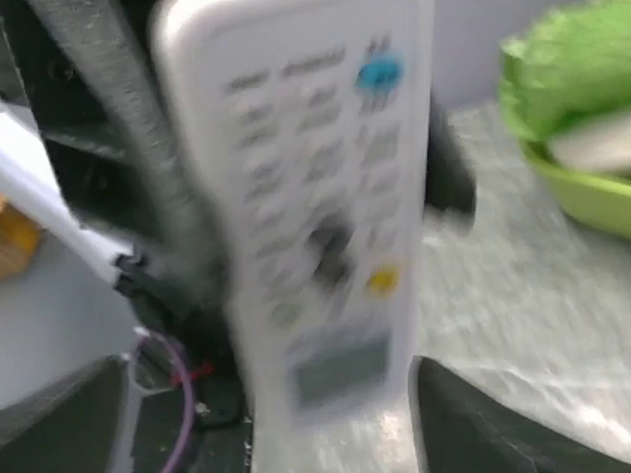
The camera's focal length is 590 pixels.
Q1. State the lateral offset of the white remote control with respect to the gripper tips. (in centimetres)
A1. 0.6 right

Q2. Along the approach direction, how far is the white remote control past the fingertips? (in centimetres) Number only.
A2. 1.2

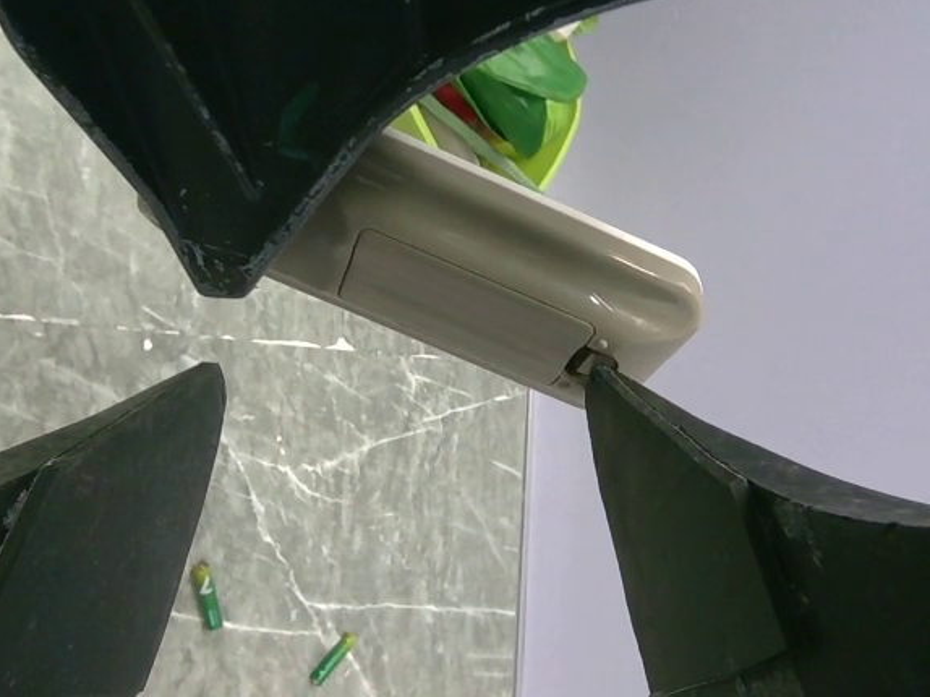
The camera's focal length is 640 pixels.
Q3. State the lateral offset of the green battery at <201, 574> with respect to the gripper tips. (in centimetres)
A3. 13.7 left

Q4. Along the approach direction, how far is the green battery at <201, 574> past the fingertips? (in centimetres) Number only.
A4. 4.4

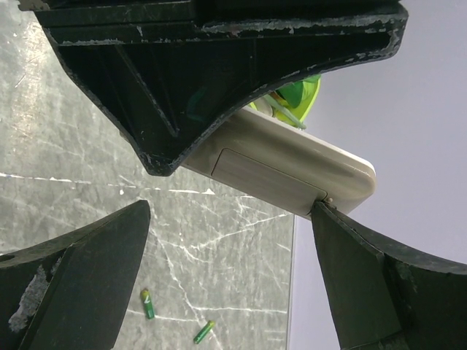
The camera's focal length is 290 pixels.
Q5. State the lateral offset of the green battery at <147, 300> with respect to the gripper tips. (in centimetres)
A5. 12.7 left

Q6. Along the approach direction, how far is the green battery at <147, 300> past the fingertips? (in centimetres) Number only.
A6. 4.0

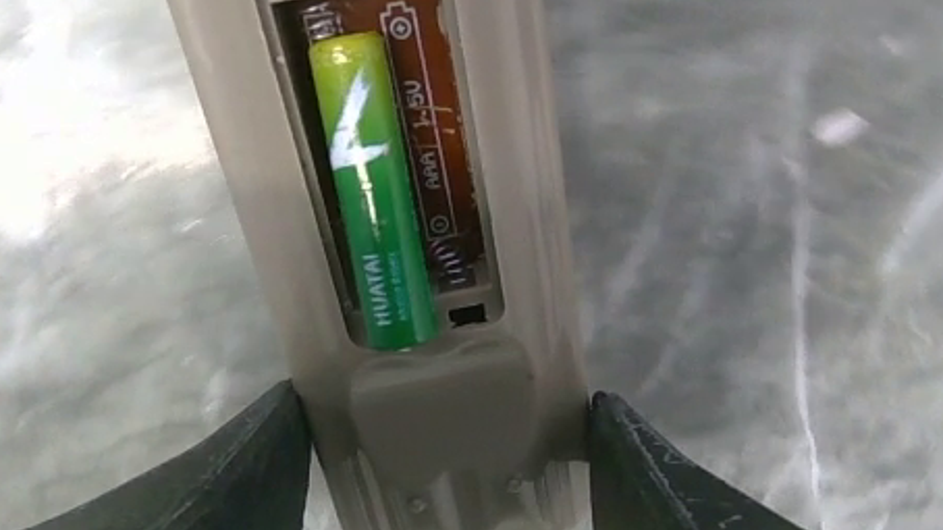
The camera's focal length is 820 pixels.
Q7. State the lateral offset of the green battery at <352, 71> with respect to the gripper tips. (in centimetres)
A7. 1.2 left

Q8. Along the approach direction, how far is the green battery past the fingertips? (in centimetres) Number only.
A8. 1.0

